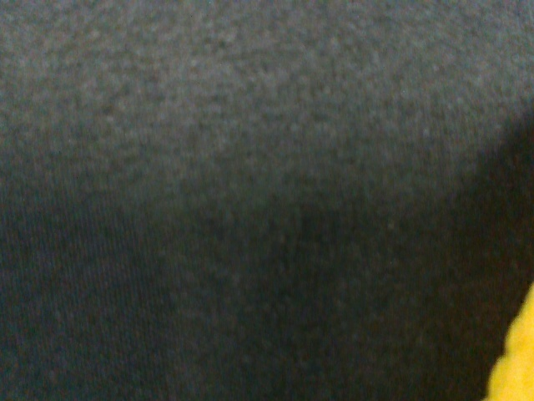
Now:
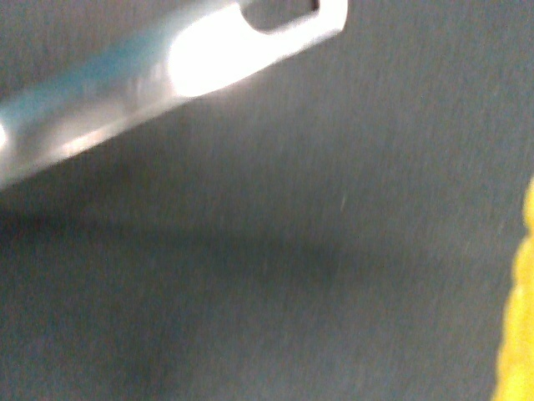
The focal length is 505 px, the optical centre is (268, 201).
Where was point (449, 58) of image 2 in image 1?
out of view
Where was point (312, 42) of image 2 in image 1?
out of view
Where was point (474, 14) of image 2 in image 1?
out of view
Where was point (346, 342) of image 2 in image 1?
out of view
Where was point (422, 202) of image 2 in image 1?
out of view
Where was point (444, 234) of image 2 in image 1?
out of view
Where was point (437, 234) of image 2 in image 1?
out of view
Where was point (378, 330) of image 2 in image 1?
out of view
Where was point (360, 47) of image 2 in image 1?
out of view
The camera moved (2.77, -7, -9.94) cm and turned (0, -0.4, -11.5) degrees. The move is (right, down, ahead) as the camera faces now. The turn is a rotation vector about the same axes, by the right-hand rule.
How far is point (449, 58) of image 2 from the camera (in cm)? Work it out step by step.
Match in image 1: out of view, so can't triangulate
Estimated depth ~ 15.8 cm
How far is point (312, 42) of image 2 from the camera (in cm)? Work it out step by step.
Match in image 1: out of view, so can't triangulate
Estimated depth ~ 15.5 cm
